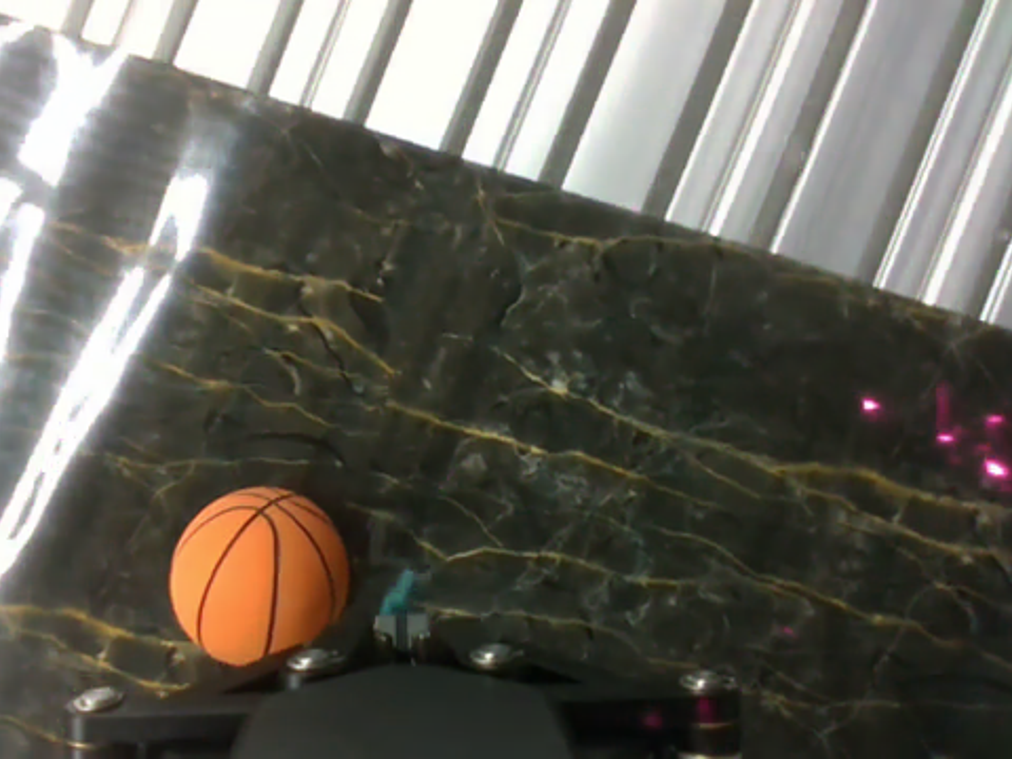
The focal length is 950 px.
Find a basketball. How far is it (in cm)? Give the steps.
Position in the image: (260, 557)
Edges: (171, 604), (341, 540)
Size in the image = sqrt((341 - 171)^2 + (604 - 540)^2) = 182 px
Actual size: about 5.8 cm
Distance = focal length * actual size / size in the image = 950 * 5.8 / 182 = 30.3 cm
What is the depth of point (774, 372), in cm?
35.0
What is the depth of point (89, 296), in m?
0.368
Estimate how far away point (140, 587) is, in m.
0.359
